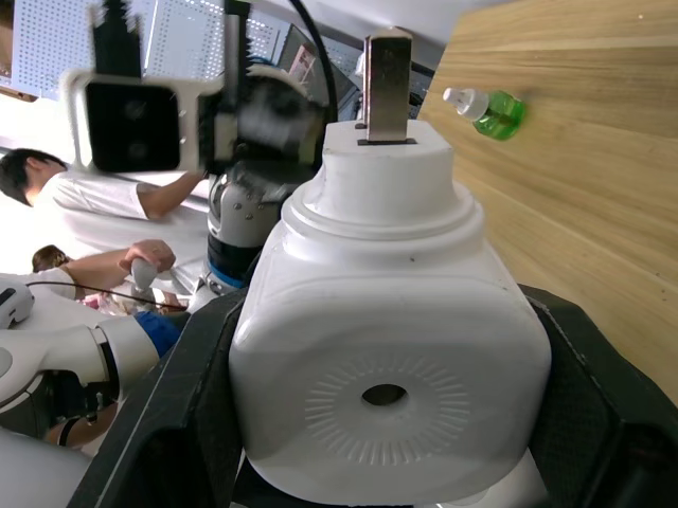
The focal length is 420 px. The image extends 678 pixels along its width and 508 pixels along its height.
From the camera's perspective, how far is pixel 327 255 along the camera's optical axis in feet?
0.225

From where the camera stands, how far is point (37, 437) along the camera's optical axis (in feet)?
0.895

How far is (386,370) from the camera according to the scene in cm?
6.9

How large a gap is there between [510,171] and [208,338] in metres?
0.406

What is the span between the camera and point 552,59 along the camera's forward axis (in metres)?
0.399

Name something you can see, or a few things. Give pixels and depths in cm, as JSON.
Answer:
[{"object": "spare green bottle", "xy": [486, 109], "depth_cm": 42.0}]

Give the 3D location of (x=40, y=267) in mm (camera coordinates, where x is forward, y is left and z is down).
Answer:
(1055, 769, 34)

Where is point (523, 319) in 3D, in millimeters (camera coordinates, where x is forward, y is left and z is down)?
(66, -29, 10)

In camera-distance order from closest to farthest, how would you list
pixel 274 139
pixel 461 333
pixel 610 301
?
1. pixel 461 333
2. pixel 274 139
3. pixel 610 301

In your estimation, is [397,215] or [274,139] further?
[274,139]

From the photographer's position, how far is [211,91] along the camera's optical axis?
18.8 cm

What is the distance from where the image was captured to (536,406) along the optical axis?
0.239ft

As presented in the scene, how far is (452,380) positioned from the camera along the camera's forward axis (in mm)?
69

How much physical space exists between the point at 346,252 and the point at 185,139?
15.0 cm

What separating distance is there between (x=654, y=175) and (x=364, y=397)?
0.298 m

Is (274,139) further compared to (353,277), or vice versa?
(274,139)

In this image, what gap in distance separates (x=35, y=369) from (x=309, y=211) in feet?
0.984

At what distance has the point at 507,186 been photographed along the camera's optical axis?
0.412 m
